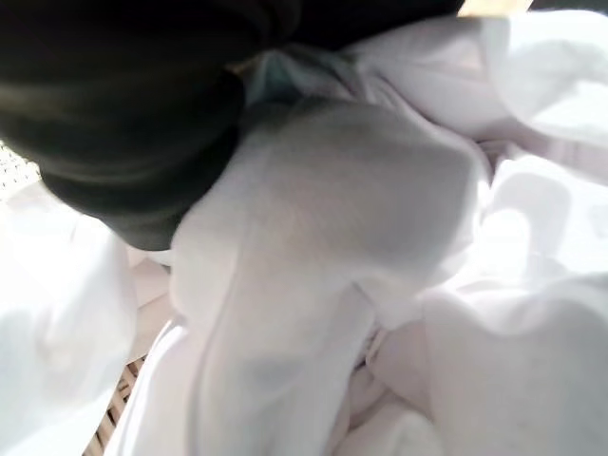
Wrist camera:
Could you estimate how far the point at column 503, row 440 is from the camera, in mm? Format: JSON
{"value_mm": 85}
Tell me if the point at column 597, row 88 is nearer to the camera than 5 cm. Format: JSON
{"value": false}
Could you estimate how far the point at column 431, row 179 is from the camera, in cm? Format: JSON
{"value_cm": 8.1}
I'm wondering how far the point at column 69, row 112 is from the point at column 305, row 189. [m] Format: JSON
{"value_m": 0.061}
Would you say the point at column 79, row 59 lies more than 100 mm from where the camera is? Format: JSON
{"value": false}
